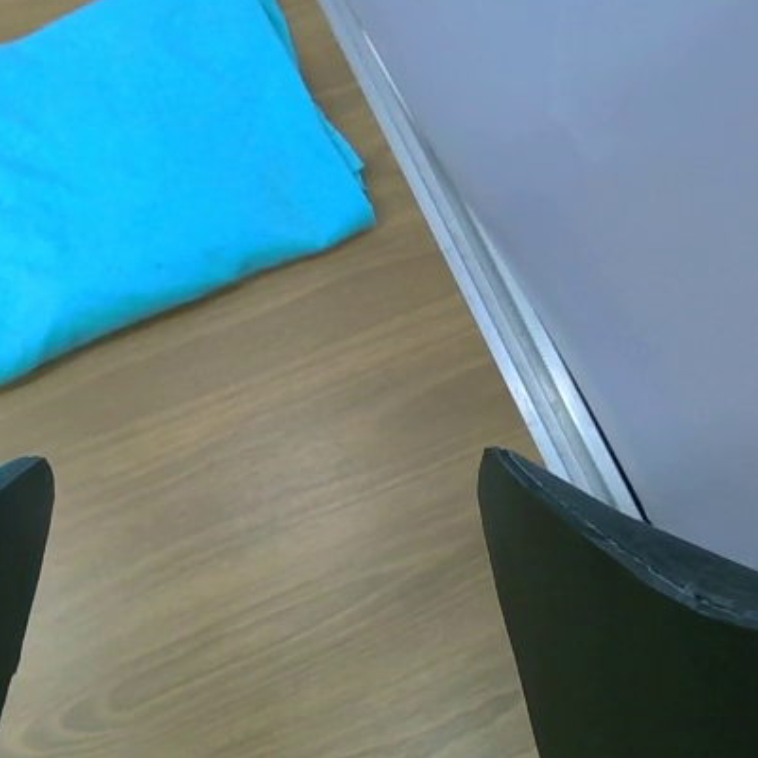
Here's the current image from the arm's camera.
Q1. How far are you from the cloth at column 61, row 184? Measure from the fingertips. Use centimetres. Just the number.
A1. 30.8

